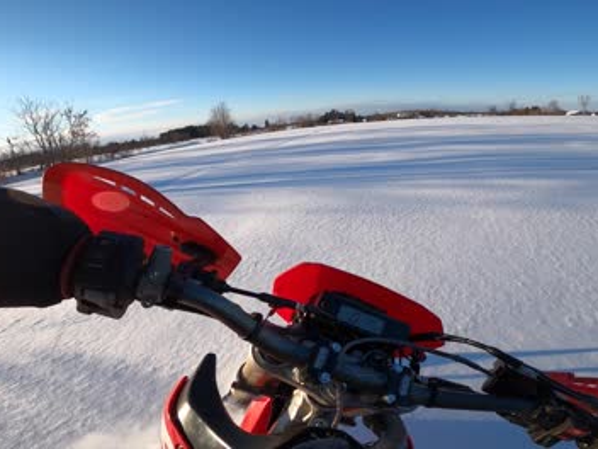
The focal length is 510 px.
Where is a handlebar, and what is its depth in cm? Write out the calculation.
Location: (345, 361)
Opposite edges: (172, 300), (529, 409)
Size in pixels = sqrt((529 - 172)**2 + (409 - 300)**2) = 373 px
True size ~ 46.0 cm
Depth = focal length * true size / size in pixels = 510 * 46.0 / 373 = 62.9 cm
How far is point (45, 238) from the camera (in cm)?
52.9
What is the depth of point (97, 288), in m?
0.52
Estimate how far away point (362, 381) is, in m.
0.66
